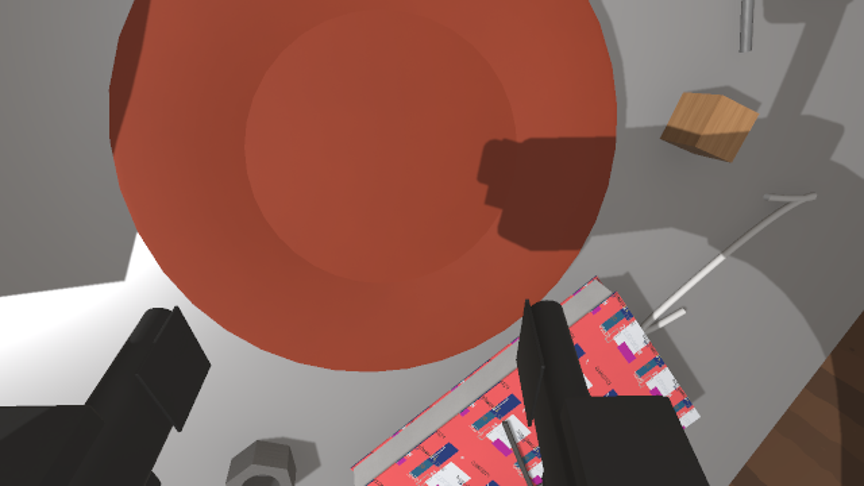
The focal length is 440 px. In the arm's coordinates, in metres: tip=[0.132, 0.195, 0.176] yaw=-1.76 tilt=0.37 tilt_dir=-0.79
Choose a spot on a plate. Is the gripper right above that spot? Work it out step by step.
Plate: at (363, 165)
Spot straight below the gripper: (342, 188)
Offset right in the image ≈ 0.013 m
Offset up in the image ≈ 0.013 m
Image right, in the arm's axes = (cos(yaw), sin(yaw)) = (cos(-1.76), sin(-1.76)) = (-0.188, -0.982)
Image up, in the arm's axes = (-sin(yaw), cos(yaw)) = (0.982, -0.188)
Move = offset right × image right + offset up × image up = 0.013 × (-0.188, -0.982) + 0.013 × (0.982, -0.188) = (0.010, -0.015) m
Goal = tip + move = (0.132, 0.195) + (0.010, -0.015) = (0.142, 0.180) m
Length of the move = √(0.010² + (-0.015)²) = 0.018 m
Lined up (within 0.02 m)? 0.018 < 0.02, so yes
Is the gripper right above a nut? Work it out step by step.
Nut: at (262, 463)
Spot straight below the gripper: (342, 188)
Offset right in the image ≈ -0.068 m
Offset up in the image ≈ -0.172 m
Image right, in the arm's axes = (cos(yaw), sin(yaw)) = (cos(-1.76), sin(-1.76)) = (-0.188, -0.982)
Image up, in the arm's axes = (-sin(yaw), cos(yaw)) = (0.982, -0.188)
Move = offset right × image right + offset up × image up = -0.068 × (-0.188, -0.982) + (-0.172) × (0.982, -0.188) = (-0.156, 0.099) m
Goal = tip + move = (0.132, 0.195) + (-0.156, 0.099) = (-0.024, 0.294) m
Length of the move = √((-0.156)² + 0.099²) = 0.185 m
Lined up (within 0.02 m)? 0.185 ≥ 0.02, so no
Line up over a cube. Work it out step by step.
Cube: at (709, 126)
Spot straight below the gripper: (342, 188)
Offset right in the image ≈ 0.208 m
Offset up in the image ≈ 0.027 m
Image right, in the arm's axes = (cos(yaw), sin(yaw)) = (cos(-1.76), sin(-1.76)) = (-0.188, -0.982)
Image up, in the arm's axes = (-sin(yaw), cos(yaw)) = (0.982, -0.188)
Move = offset right × image right + offset up × image up = 0.208 × (-0.188, -0.982) + 0.027 × (0.982, -0.188) = (-0.013, -0.209) m
Goal = tip + move = (0.132, 0.195) + (-0.013, -0.209) = (0.119, -0.014) m
Length of the move = √((-0.013)² + (-0.209)²) = 0.209 m
Lined up already (within 0.02 m)? 0.209 ≥ 0.02, so no
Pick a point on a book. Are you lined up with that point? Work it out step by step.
Book: at (492, 397)
Spot straight below the gripper: (342, 188)
Offset right in the image ≈ 0.084 m
Offset up in the image ≈ -0.146 m
Image right, in the arm's axes = (cos(yaw), sin(yaw)) = (cos(-1.76), sin(-1.76)) = (-0.188, -0.982)
Image up, in the arm's axes = (-sin(yaw), cos(yaw)) = (0.982, -0.188)
Move = offset right × image right + offset up × image up = 0.084 × (-0.188, -0.982) + (-0.146) × (0.982, -0.188) = (-0.159, -0.055) m
Goal = tip + move = (0.132, 0.195) + (-0.159, -0.055) = (-0.027, 0.140) m
Length of the move = √((-0.159)² + (-0.055)²) = 0.168 m
Lined up (within 0.02 m)? 0.168 ≥ 0.02, so no
